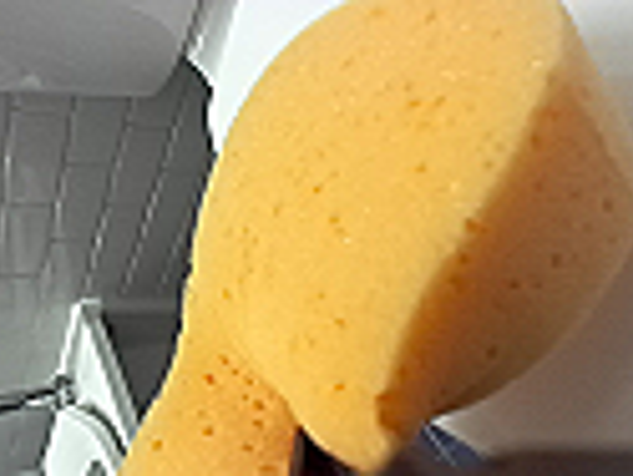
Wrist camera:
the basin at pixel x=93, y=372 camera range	0.77 m
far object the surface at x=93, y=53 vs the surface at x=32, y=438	the surface at x=32, y=438
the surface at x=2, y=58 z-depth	0.39 m
